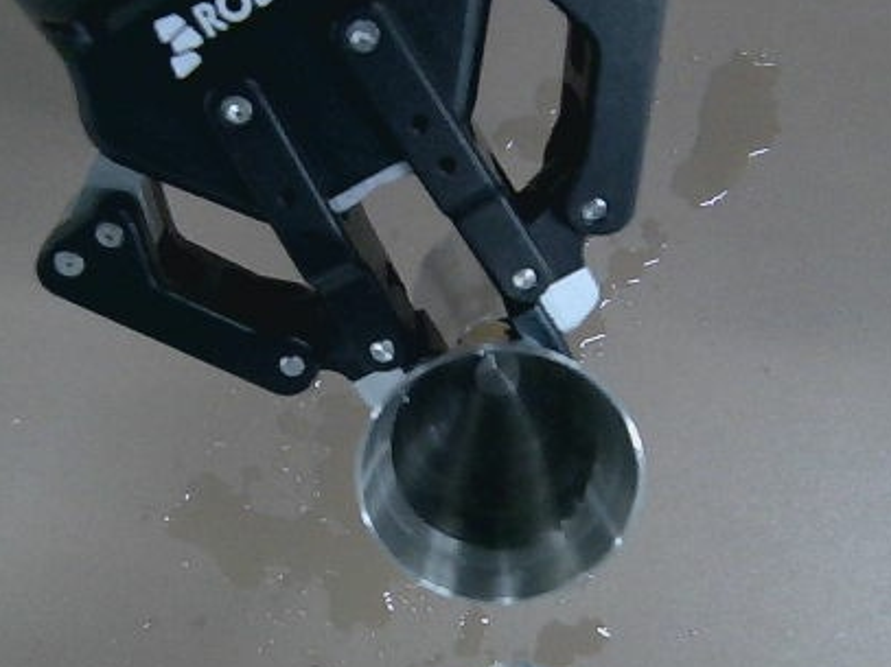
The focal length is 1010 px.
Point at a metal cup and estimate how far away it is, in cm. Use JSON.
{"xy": [498, 473], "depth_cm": 19.4}
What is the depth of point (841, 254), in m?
0.40
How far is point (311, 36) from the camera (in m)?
0.19
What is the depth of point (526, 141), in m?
0.39
